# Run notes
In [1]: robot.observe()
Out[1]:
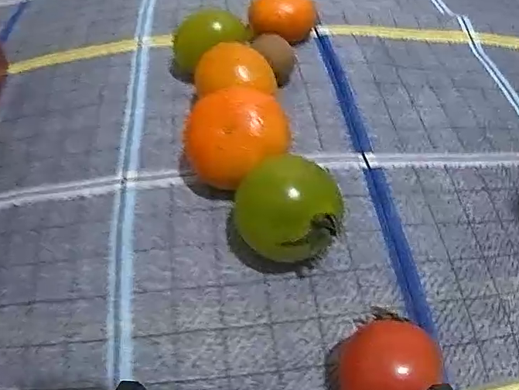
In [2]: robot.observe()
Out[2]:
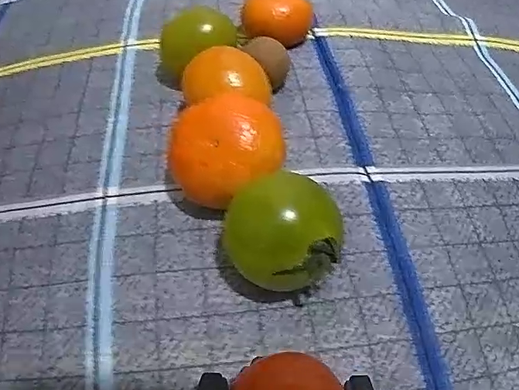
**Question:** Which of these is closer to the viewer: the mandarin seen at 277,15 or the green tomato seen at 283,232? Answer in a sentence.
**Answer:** That would be the green tomato.

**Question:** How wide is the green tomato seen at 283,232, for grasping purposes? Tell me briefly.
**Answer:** Approximately 3.6 cm.

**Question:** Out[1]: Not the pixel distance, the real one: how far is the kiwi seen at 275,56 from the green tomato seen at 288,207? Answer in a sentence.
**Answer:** They're about 10.2 cm apart.

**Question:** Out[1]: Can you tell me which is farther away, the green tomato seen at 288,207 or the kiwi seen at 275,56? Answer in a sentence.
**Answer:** The kiwi is farther.

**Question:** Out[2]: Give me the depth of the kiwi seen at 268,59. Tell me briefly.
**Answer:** Roughly 19.5 cm from the viewpoint.

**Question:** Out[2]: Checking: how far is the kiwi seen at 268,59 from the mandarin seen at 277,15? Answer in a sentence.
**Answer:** I get 4.0 cm.

